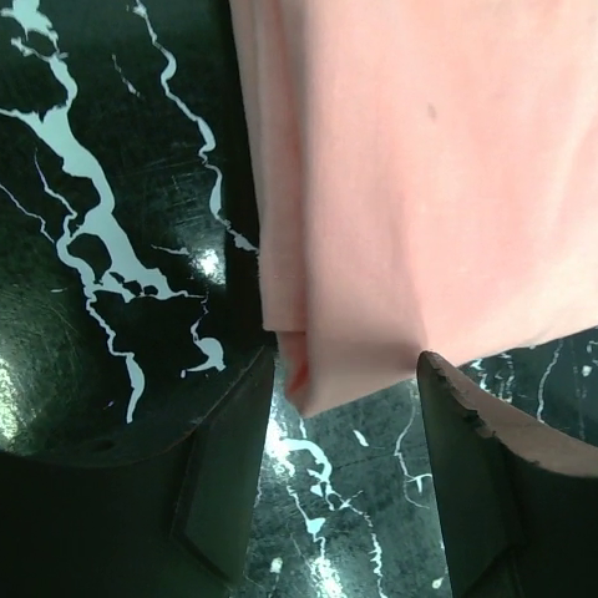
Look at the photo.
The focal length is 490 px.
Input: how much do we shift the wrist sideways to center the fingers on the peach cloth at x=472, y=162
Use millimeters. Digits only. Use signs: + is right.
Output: 42
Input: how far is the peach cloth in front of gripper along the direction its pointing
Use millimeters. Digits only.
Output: 58
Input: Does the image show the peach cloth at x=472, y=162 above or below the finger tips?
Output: above
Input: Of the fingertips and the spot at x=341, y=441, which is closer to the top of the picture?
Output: the fingertips
